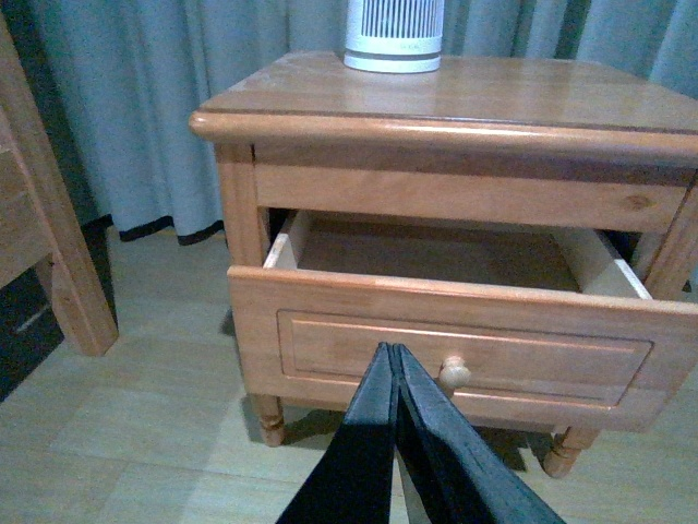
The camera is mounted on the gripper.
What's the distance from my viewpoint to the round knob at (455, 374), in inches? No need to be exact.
13

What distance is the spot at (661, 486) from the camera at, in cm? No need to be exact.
58

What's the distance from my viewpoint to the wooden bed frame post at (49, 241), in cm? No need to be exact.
63

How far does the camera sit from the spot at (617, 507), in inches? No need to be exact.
22

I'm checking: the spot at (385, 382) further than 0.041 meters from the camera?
yes

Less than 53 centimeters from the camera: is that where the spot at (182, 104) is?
no

